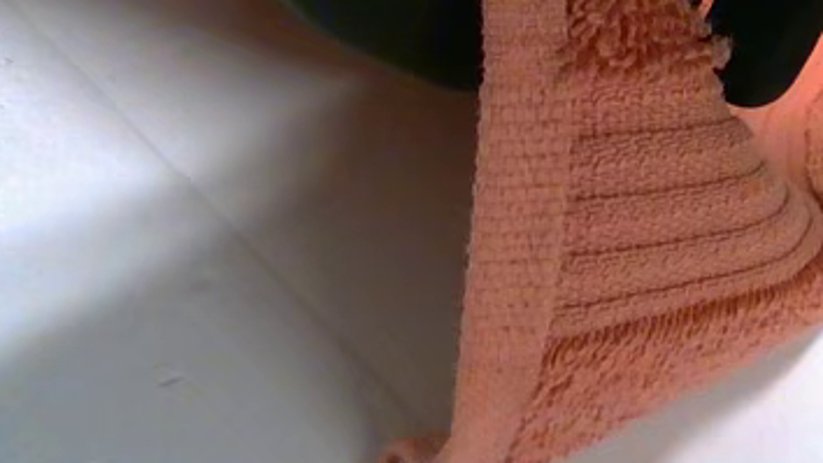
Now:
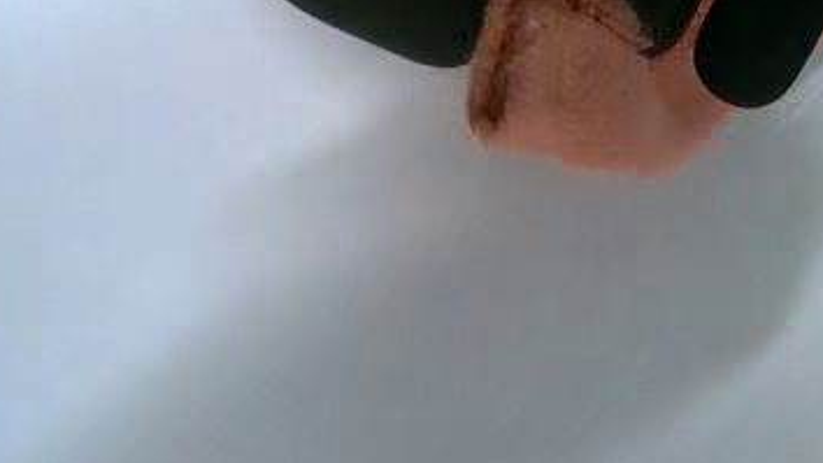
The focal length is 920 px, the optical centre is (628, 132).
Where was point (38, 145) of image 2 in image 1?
out of view
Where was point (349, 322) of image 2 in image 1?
out of view
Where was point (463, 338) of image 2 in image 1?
out of view
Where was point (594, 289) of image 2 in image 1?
out of view
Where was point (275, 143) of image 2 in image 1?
out of view
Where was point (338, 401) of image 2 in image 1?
out of view
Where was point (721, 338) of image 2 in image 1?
out of view
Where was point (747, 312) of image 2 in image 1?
out of view
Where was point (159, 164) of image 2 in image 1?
out of view
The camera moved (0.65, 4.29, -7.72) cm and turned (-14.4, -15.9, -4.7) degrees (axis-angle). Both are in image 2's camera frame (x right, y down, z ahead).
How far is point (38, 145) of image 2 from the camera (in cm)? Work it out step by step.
In image 1: out of view, so can't triangulate
Depth by eye ≈ 18.3 cm
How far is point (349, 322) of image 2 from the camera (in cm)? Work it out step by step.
In image 1: out of view, so can't triangulate
Depth by eye ≈ 19.0 cm
